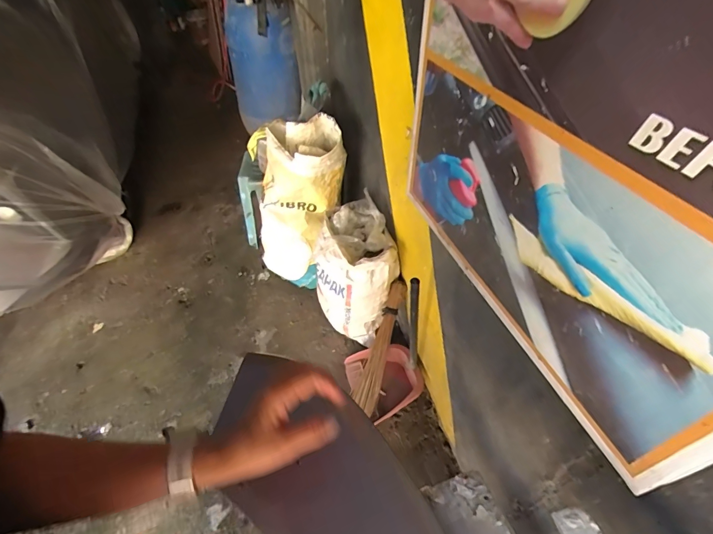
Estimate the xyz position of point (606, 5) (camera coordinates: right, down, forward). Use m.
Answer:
(0.266, -0.279, 0.385)

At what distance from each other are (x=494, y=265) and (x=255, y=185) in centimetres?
139.5

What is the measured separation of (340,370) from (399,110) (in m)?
1.118

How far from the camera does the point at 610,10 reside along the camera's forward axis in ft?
1.250

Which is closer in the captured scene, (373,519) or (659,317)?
(659,317)

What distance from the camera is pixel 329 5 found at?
5.728 ft

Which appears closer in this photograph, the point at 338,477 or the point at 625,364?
the point at 625,364

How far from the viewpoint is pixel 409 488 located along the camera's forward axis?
1.638ft

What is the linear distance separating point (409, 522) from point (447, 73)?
759mm

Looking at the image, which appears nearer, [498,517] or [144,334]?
[498,517]

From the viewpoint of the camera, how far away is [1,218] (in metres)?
1.347

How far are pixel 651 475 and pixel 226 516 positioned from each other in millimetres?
1249

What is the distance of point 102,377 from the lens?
157.7 centimetres

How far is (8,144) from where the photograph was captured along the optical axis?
1300mm

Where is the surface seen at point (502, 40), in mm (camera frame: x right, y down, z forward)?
(218, -338, 538)

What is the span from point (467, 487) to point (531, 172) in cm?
45.5

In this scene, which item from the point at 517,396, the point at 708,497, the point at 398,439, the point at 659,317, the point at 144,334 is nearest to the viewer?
the point at 659,317

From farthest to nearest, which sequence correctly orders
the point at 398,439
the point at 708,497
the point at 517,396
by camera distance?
1. the point at 398,439
2. the point at 517,396
3. the point at 708,497

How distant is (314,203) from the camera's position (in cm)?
161.0

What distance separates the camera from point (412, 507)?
490mm

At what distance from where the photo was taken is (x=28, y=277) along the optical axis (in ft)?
4.933

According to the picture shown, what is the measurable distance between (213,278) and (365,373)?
41.00 inches

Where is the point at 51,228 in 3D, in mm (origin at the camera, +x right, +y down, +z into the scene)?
(-1261, -158, 1498)
